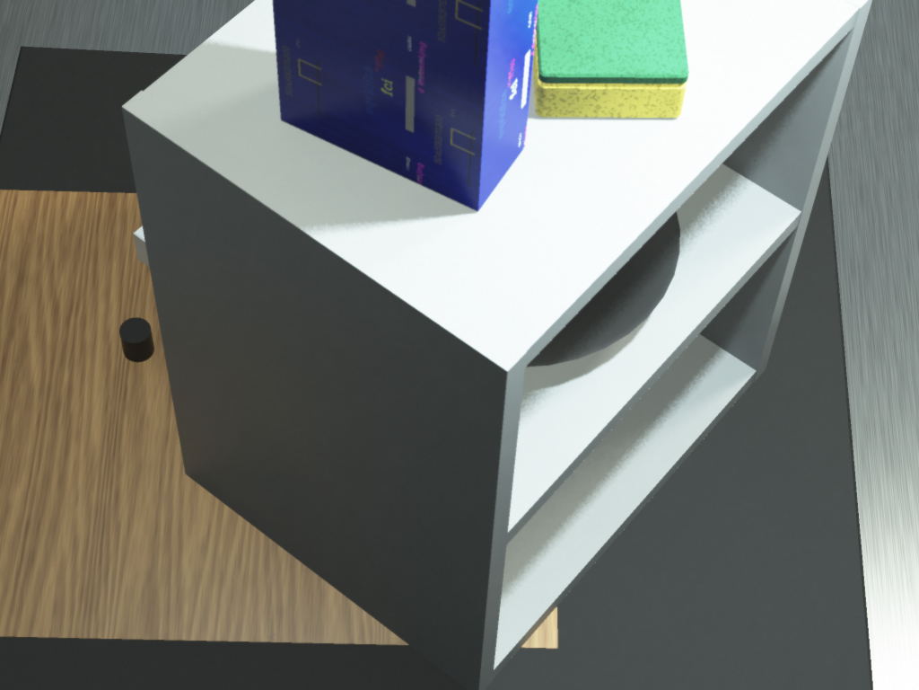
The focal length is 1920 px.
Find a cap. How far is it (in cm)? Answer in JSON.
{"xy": [136, 340], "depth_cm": 112.4}
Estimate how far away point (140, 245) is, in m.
1.17
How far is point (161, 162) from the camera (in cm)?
84.9
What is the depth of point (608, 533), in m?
1.07
